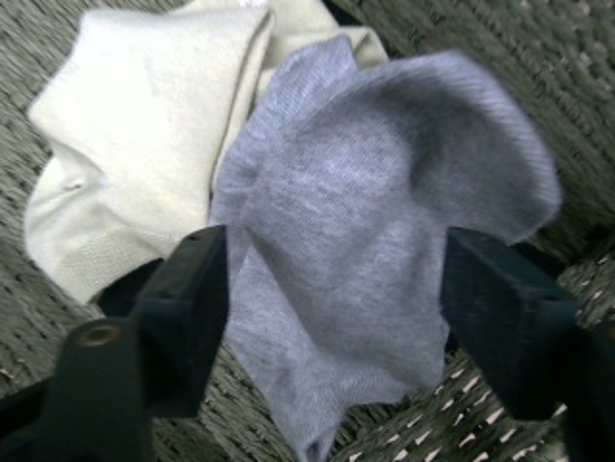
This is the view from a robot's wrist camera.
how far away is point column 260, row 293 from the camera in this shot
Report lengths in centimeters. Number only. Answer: 13.5
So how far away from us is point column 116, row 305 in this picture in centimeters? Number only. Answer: 15.5
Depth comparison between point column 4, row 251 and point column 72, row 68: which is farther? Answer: point column 4, row 251
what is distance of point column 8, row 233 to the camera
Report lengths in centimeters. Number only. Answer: 18.1
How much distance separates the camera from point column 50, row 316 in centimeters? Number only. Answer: 18.4
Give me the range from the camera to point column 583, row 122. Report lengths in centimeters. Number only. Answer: 16.5
